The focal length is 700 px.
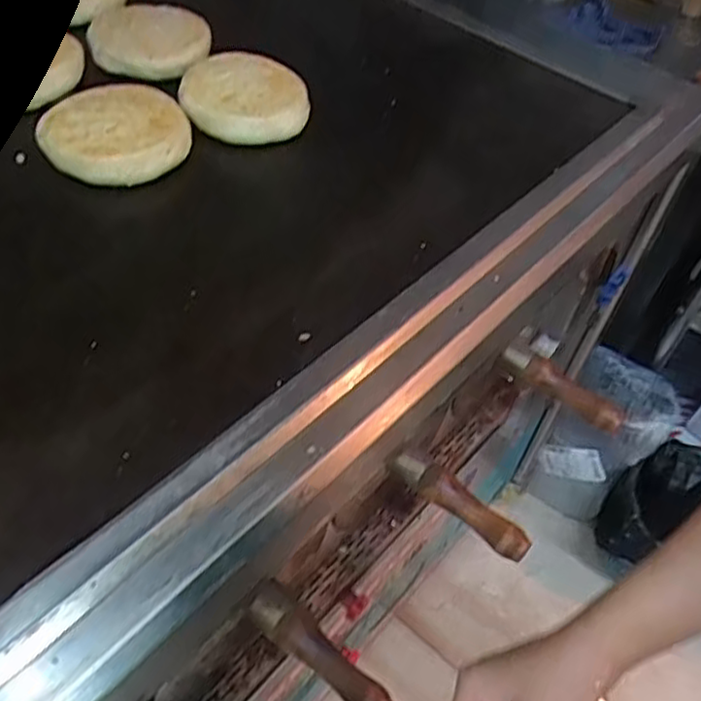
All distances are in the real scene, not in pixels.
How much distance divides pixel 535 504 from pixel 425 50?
974 millimetres

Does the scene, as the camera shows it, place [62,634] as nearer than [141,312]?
Yes

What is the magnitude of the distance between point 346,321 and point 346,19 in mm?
502

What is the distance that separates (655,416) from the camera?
1.239m

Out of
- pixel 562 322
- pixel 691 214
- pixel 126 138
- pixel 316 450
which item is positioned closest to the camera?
pixel 316 450

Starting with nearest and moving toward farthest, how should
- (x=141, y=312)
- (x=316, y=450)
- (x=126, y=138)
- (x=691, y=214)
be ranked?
(x=316, y=450) → (x=141, y=312) → (x=126, y=138) → (x=691, y=214)

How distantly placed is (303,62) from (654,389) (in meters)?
0.848

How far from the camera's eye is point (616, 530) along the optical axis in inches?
48.32

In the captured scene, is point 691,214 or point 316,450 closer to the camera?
point 316,450

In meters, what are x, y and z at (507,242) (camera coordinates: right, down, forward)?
(0.128, -0.089, 0.575)

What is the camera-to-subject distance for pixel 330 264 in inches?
21.80

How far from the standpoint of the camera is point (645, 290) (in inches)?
48.58

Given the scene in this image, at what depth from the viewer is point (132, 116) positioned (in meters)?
0.627

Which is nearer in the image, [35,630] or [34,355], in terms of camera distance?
[35,630]

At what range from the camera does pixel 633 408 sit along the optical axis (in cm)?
123.8

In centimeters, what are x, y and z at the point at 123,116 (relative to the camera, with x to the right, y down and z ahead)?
(-20.2, -20.8, 62.5)

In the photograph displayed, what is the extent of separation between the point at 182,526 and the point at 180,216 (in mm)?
285

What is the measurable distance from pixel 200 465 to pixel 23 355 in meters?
0.159

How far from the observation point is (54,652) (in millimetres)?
355

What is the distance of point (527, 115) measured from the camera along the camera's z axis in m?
0.755

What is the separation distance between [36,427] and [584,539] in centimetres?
125.0

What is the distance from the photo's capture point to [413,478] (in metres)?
0.688

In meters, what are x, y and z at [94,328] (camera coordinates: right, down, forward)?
(-0.182, -0.016, 0.499)
